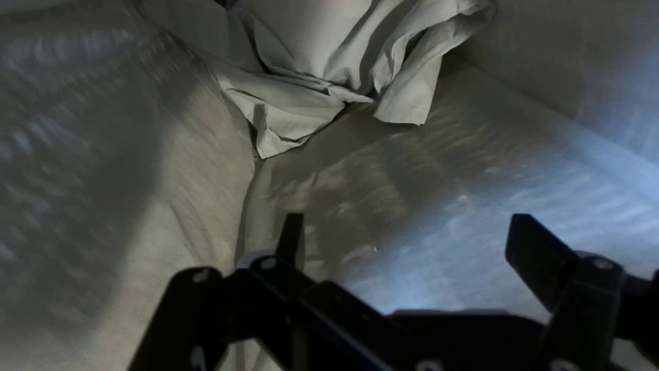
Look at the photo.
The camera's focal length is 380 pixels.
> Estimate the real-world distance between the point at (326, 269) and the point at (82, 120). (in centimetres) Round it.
21
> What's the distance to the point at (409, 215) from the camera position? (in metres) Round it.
0.31
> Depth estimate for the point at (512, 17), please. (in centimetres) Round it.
33
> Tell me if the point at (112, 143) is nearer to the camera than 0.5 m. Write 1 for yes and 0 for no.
1
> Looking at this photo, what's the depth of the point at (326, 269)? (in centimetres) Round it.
31
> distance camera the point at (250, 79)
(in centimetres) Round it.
44
